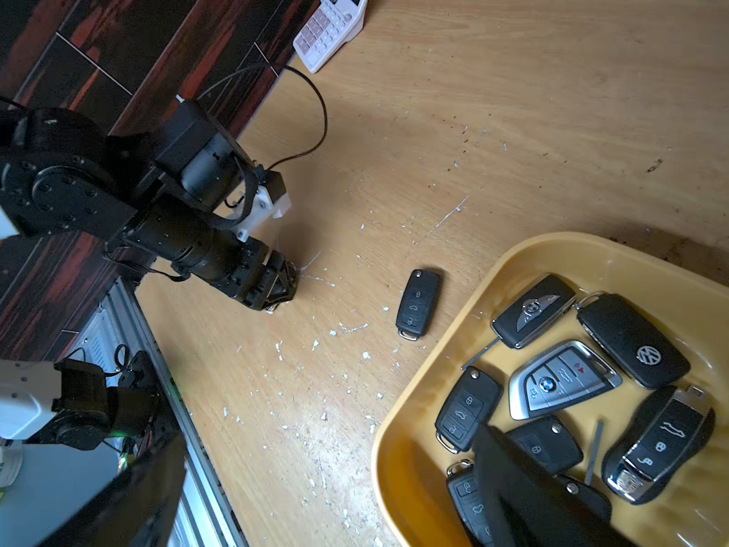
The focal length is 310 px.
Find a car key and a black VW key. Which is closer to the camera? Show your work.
Car key: at (476, 394), depth ~ 26.1 cm
Black VW key: at (543, 437), depth ~ 23.0 cm
Comparison: 23.0 < 26.1
Answer: black VW key
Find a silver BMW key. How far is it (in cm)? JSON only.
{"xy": [567, 374], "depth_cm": 23.7}
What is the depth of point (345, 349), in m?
0.354
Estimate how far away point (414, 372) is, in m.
0.309
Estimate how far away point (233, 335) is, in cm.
44.8
